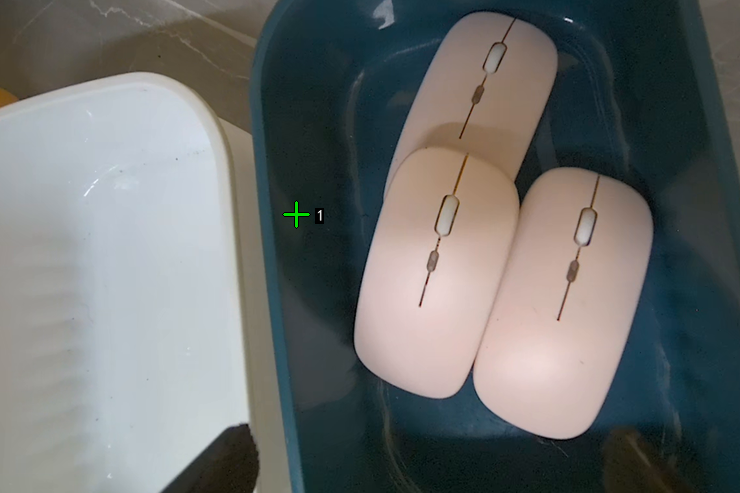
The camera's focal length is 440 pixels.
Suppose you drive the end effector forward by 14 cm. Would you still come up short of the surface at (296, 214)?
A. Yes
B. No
B.
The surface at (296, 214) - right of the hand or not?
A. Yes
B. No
B.
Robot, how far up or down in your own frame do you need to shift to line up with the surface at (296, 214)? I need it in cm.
Up 0.1 cm
